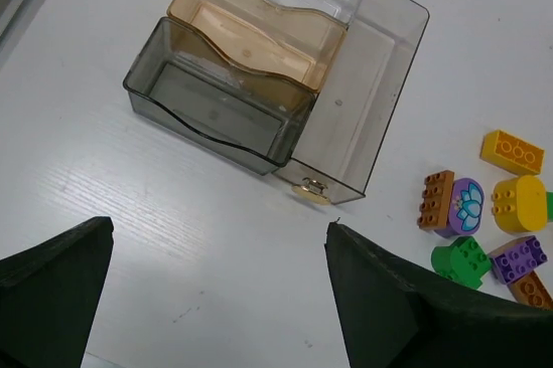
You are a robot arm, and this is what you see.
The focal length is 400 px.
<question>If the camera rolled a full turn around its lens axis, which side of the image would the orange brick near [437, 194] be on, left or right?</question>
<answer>Right</answer>
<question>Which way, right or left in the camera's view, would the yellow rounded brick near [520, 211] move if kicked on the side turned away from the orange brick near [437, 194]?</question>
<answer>Left</answer>
